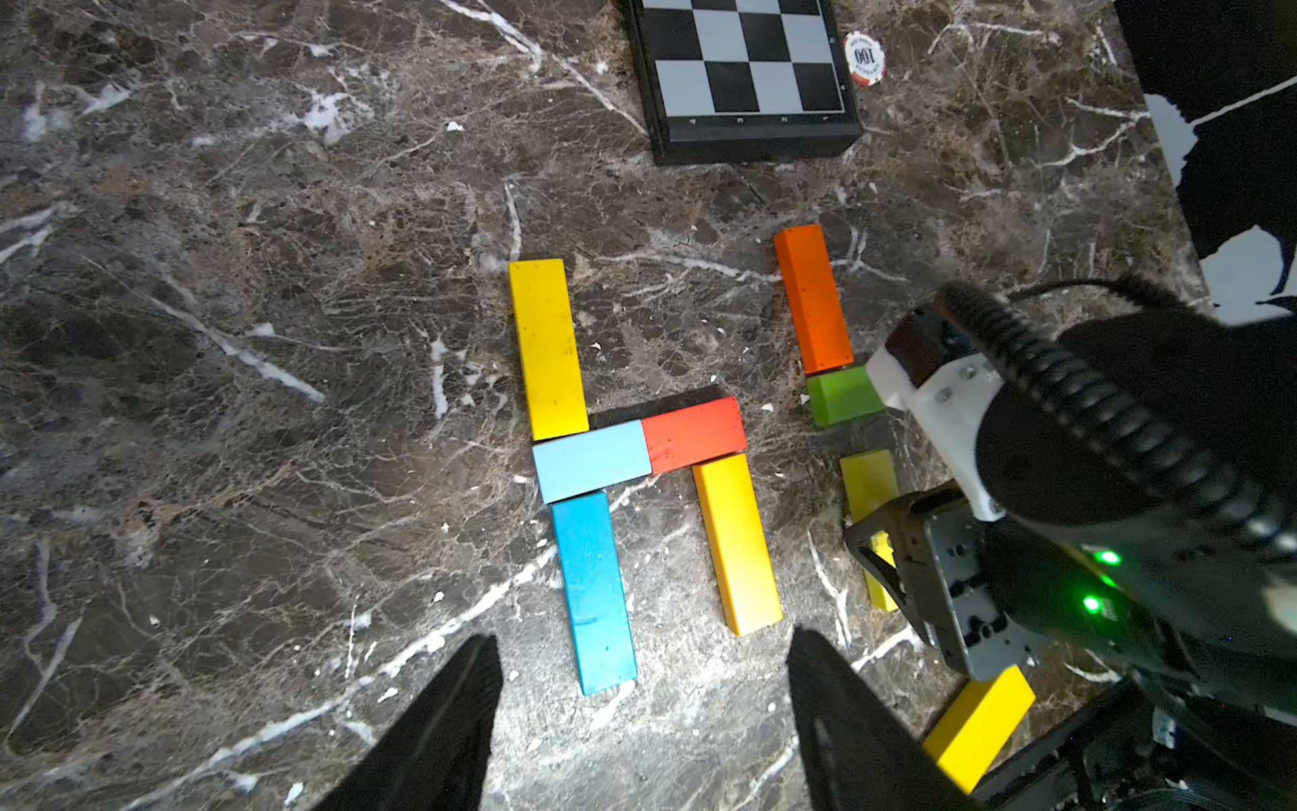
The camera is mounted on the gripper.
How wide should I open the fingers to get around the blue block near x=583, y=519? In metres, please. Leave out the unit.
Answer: 0.029
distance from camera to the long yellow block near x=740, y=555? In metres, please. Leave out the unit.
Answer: 0.257
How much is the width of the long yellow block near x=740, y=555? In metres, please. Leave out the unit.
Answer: 0.032
